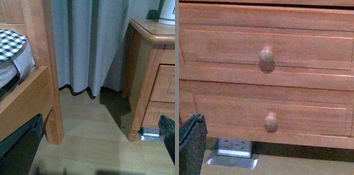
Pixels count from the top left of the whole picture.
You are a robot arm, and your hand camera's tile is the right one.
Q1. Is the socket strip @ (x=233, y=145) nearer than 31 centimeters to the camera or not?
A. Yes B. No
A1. B. No

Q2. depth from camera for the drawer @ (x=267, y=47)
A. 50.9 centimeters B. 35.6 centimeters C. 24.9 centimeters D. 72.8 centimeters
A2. A. 50.9 centimeters

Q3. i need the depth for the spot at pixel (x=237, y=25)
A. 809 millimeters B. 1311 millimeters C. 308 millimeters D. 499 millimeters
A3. D. 499 millimeters

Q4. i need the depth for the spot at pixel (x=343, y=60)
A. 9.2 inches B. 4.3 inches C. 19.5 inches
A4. C. 19.5 inches

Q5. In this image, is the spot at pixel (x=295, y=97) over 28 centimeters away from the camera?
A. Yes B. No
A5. A. Yes

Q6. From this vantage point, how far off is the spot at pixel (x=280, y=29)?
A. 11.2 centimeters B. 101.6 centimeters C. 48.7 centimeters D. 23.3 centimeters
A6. C. 48.7 centimeters

